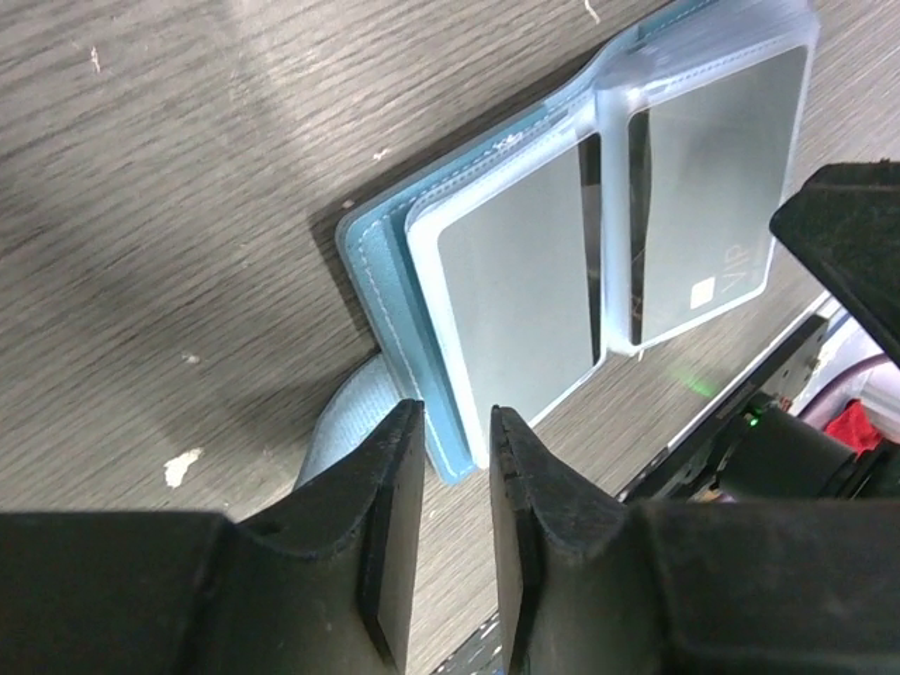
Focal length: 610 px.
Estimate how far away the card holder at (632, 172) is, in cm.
16.2
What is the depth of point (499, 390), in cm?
17.0
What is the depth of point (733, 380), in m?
0.354
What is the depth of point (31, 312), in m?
0.098
